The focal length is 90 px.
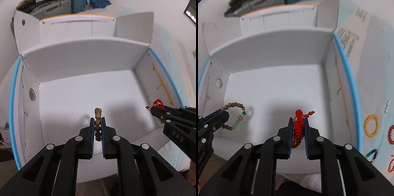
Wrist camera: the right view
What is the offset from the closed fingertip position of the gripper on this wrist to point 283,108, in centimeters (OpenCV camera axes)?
(-3.7, -1.2, 9.4)

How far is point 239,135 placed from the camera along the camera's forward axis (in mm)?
210

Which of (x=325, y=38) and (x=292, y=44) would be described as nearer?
(x=325, y=38)

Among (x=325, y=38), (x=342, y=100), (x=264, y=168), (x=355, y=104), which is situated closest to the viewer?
(x=264, y=168)

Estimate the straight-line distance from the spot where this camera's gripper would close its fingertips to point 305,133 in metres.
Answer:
0.04

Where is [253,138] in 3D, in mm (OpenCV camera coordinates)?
(-110, 105, 206)

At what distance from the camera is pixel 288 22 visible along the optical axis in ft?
0.96

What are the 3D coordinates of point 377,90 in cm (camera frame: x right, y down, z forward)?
(27.3, -2.5, 22.2)

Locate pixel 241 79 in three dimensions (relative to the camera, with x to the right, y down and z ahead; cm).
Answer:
(-17.8, -5.9, 25.8)

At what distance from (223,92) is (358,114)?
35.7 centimetres

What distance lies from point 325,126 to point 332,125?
0.02 metres

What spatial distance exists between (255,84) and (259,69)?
0.175 feet

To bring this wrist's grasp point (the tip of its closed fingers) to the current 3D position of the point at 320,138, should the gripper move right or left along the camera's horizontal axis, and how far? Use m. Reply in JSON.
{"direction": "right", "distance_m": 0.017}

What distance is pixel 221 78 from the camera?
0.752 feet

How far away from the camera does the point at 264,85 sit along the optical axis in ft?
0.81

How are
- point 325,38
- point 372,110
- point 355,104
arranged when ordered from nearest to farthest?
point 355,104
point 325,38
point 372,110

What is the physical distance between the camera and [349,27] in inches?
12.92

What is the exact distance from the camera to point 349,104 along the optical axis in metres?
0.12

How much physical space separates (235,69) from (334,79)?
0.29 metres

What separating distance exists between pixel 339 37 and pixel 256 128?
1.453 ft

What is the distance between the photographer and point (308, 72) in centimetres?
24.7

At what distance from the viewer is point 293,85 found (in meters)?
0.24

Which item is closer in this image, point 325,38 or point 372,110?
point 325,38

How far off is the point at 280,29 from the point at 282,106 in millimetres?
176

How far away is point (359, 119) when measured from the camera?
0.310 ft

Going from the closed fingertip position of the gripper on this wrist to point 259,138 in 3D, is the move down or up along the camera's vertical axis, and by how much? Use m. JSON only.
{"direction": "down", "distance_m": 0.064}

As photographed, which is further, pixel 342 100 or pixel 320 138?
pixel 342 100
